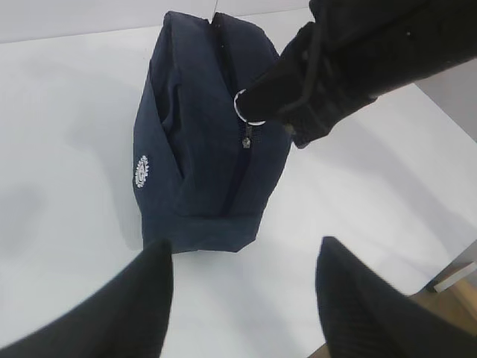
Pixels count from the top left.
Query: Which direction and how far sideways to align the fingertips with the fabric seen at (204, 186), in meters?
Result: 0.031 meters left
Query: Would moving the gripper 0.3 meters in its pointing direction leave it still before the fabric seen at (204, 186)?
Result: no
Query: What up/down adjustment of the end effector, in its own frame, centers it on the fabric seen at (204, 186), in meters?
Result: 0.050 meters down
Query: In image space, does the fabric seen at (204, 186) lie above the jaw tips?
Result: yes
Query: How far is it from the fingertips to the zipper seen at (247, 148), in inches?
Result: 7.0 inches
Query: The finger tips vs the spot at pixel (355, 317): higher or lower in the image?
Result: higher
